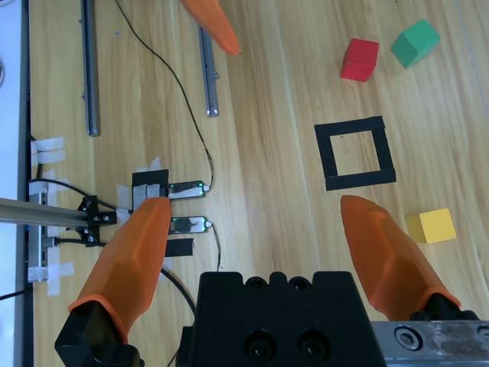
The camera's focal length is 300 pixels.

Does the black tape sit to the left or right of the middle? right
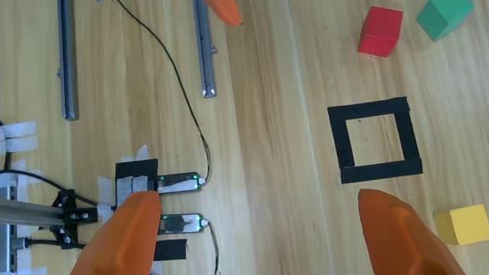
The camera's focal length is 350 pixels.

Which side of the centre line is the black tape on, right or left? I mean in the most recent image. right
